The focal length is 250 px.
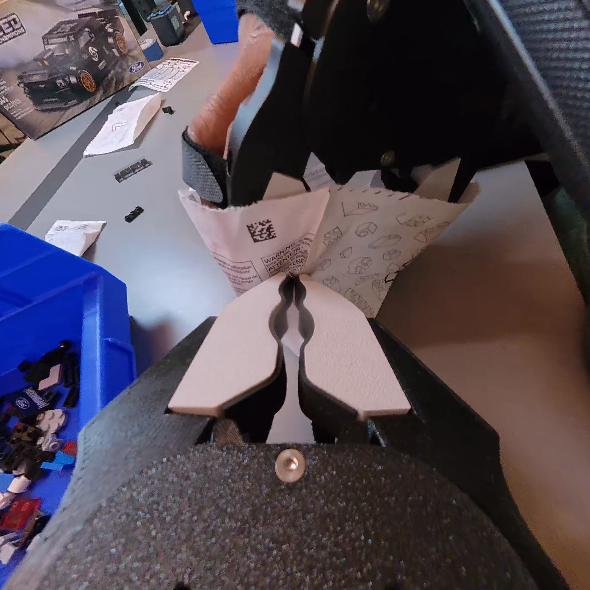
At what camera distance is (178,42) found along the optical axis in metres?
0.601

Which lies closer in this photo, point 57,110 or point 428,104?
point 428,104

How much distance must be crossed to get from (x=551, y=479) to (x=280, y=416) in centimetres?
14.4

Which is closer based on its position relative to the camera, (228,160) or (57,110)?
(228,160)

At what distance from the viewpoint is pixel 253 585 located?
3.6 centimetres

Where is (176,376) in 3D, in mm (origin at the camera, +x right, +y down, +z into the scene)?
(-34, 23, 71)

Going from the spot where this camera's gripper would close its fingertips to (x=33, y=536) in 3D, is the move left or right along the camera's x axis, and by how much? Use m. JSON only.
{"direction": "left", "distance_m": 0.158}

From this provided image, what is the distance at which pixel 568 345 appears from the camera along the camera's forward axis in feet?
0.492

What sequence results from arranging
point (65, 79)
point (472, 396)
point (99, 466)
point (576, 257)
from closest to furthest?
point (99, 466)
point (472, 396)
point (576, 257)
point (65, 79)

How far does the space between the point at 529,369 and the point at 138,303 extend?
29.9 cm

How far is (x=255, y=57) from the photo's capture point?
8.8 centimetres

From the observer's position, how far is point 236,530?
4.1 cm

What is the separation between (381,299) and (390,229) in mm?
60

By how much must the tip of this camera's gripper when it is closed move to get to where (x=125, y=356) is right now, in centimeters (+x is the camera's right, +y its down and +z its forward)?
(-11.3, 5.1, 2.3)

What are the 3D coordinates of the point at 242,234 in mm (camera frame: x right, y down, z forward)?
(-22, -26, 104)

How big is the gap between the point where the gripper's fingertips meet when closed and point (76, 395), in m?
0.194

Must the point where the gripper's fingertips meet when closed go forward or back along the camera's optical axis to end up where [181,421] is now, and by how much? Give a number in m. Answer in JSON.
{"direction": "back", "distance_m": 0.084}

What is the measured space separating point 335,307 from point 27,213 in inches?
18.47

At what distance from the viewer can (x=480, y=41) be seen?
0.254 ft

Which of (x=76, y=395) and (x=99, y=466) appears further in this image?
(x=76, y=395)

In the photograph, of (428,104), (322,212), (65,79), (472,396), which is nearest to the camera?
(428,104)

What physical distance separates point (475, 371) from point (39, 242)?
0.932 ft

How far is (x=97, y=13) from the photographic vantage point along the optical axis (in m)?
0.412

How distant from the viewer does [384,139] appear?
8.8 cm

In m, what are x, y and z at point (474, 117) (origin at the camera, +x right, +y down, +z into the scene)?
(0.069, -0.068, 0.095)

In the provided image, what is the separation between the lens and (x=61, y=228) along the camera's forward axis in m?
0.285

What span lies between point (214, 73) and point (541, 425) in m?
0.631
